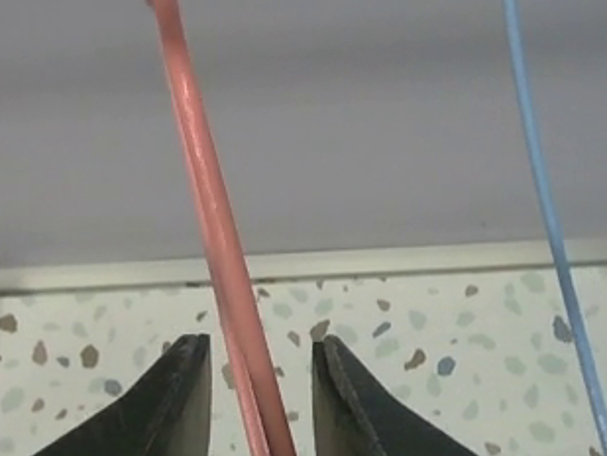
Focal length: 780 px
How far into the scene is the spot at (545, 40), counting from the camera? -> approximately 43.8 centimeters
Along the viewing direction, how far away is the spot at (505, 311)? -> approximately 58.0 centimeters
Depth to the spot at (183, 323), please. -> approximately 59.2 centimeters
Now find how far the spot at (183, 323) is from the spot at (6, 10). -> approximately 27.4 centimeters
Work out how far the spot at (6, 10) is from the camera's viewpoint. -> approximately 40.4 centimeters
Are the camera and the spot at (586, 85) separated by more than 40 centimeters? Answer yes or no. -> yes
